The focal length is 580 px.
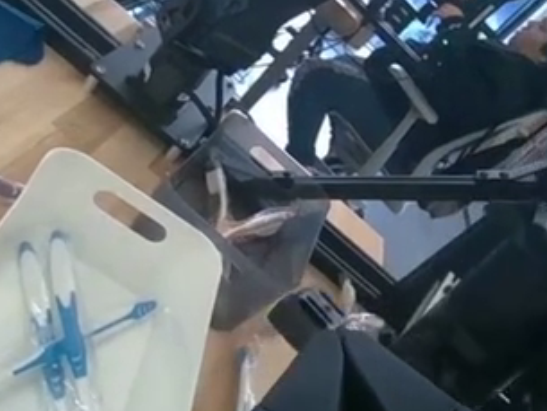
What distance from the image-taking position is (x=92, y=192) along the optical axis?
40.9 centimetres

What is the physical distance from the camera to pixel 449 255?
63.7cm

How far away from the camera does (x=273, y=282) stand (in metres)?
0.450

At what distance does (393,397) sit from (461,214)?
1.980ft

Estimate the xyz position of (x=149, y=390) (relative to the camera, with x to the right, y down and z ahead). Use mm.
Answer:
(-83, 124, 384)

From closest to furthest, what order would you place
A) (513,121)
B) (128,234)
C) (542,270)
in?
(542,270), (128,234), (513,121)

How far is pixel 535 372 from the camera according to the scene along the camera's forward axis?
26.9cm

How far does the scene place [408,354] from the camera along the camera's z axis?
0.310m

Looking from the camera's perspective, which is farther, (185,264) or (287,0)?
(287,0)

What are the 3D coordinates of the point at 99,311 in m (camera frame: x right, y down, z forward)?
(-0.124, 0.076, 0.417)

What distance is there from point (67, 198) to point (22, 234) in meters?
0.043

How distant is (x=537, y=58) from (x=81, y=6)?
1.679 metres

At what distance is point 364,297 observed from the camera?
67.8 centimetres

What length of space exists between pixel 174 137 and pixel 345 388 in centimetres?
54.6

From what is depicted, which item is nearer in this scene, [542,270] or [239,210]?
[542,270]

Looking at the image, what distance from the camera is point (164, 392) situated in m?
0.372

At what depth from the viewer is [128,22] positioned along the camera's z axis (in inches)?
29.46

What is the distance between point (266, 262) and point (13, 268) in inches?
8.90

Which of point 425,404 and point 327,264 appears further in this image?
point 327,264

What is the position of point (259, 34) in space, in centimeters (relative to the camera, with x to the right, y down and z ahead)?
(-1.3, -15.7, 55.2)

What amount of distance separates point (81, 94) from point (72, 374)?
315 mm

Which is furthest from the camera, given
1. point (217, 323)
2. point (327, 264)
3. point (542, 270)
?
point (327, 264)

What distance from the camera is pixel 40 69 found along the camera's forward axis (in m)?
0.569
